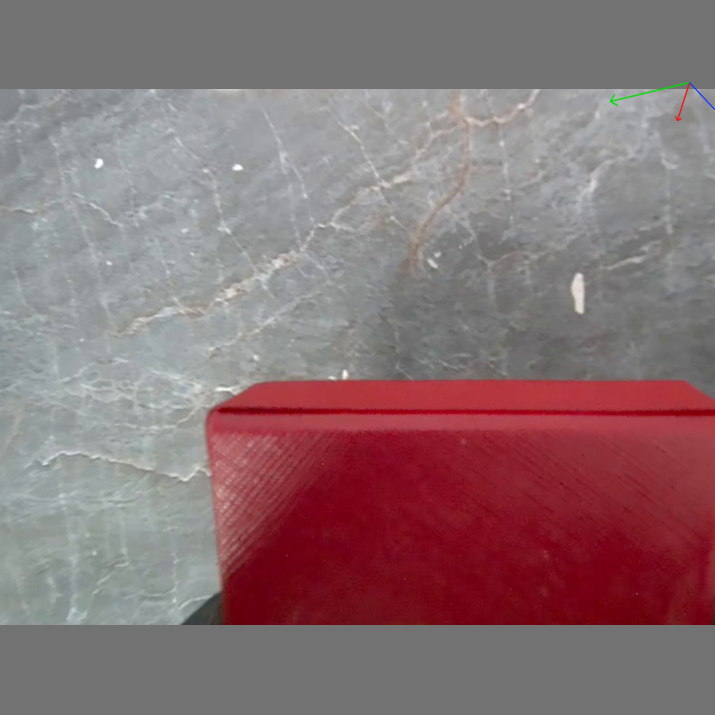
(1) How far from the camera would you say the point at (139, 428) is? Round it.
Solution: 16 cm
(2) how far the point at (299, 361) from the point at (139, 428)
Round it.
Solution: 5 cm
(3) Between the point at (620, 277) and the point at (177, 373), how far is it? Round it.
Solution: 12 cm
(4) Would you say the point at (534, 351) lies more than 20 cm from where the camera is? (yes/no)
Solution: no
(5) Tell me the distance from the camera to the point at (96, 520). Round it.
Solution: 16 cm
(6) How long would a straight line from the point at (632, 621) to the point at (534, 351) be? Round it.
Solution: 6 cm
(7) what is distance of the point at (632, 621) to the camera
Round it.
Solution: 7 cm
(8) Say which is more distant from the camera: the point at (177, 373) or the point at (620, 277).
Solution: the point at (177, 373)
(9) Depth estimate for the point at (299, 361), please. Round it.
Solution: 14 cm
